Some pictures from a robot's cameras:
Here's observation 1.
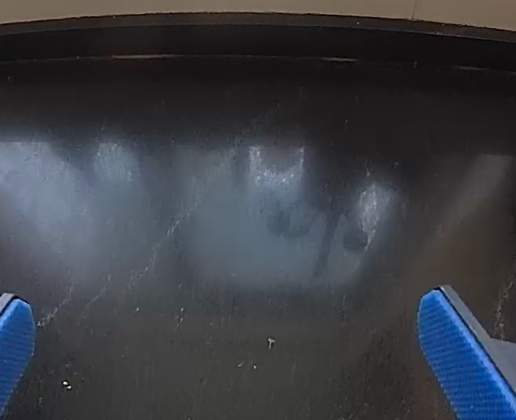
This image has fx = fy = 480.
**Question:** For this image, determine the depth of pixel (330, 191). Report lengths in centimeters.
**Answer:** 36.9

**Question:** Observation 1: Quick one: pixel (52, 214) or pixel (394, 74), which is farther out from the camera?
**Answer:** pixel (394, 74)

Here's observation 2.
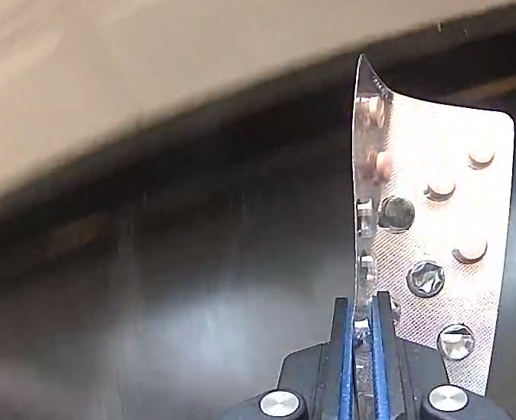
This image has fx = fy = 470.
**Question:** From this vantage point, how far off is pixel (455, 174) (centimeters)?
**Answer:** 13.5

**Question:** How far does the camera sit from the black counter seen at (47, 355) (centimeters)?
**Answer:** 23.6

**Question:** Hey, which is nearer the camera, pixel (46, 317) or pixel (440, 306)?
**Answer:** pixel (440, 306)

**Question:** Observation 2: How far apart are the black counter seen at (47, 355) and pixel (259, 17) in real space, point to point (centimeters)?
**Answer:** 20.5

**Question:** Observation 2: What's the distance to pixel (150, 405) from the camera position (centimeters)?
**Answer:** 20.4

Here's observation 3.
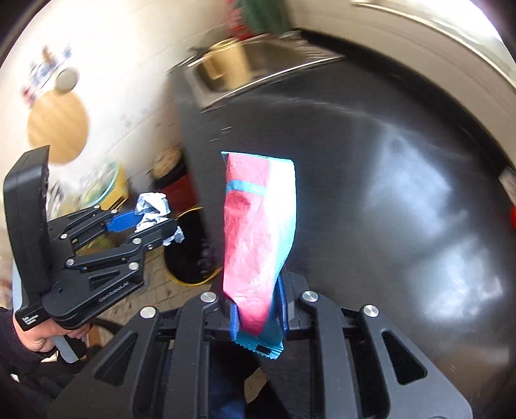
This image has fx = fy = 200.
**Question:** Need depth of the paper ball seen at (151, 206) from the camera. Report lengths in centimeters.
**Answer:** 17.9

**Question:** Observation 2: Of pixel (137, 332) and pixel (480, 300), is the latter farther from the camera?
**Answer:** no

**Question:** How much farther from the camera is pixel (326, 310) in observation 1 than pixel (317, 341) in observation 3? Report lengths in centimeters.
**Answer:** 27.0

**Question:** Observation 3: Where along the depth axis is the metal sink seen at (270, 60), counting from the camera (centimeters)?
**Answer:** 53.8

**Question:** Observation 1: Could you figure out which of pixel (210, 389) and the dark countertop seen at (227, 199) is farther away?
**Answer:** dark countertop seen at (227, 199)

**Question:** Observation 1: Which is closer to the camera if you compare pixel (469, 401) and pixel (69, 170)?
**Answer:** pixel (469, 401)

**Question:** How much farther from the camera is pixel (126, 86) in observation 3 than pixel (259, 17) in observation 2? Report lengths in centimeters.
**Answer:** 50.5

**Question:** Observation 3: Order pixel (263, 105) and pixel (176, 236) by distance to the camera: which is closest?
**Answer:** pixel (176, 236)

